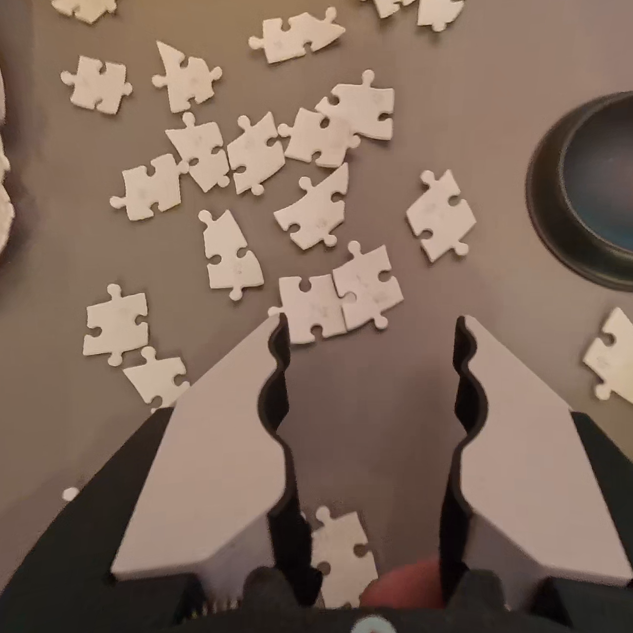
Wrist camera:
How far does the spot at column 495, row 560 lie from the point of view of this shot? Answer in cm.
Roughly 6.0 centimetres.
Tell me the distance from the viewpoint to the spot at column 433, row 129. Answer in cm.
Roughly 19.7 centimetres.
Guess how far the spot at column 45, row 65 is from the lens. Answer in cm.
Roughly 26.5 centimetres.
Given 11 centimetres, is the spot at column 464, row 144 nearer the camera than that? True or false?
False.
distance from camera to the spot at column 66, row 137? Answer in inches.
Roughly 9.8 inches.
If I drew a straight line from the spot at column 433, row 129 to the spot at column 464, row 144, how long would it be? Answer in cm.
Roughly 1.6 centimetres.
